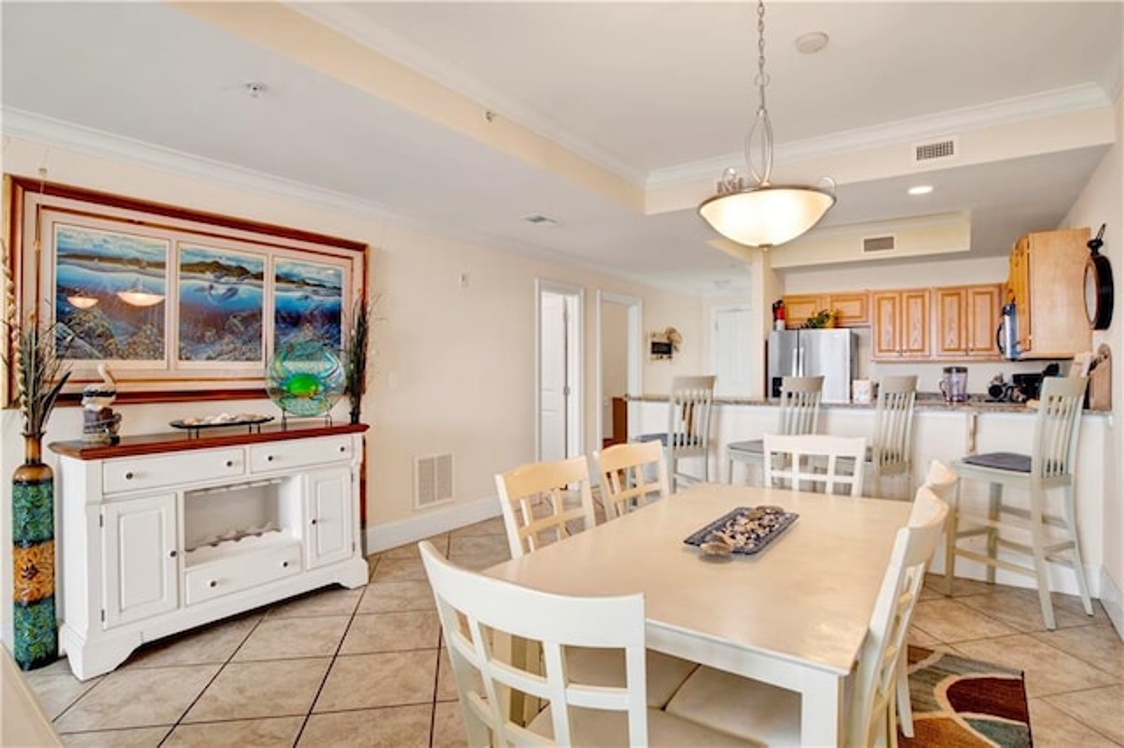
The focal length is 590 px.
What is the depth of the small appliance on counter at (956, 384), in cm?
540.2
